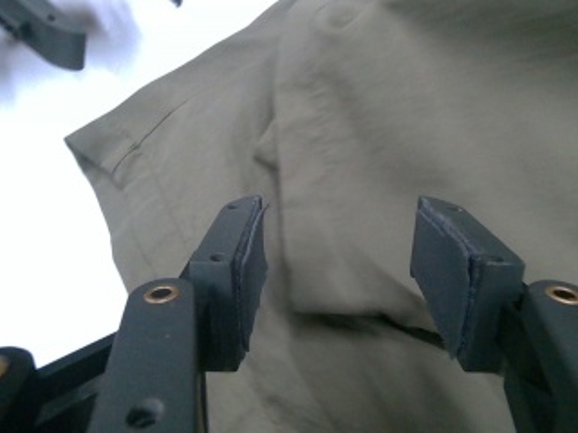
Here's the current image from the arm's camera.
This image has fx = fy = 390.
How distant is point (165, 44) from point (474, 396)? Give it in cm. Around 23.8 centimeters.
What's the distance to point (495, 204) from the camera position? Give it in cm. That's 14.3 centimeters.
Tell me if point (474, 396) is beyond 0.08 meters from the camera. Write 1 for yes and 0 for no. 1
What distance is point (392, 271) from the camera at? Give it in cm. About 13.7 centimeters from the camera.
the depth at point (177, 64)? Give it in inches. Looks like 8.9 inches.
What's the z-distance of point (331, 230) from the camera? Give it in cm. Around 15.5 centimeters.
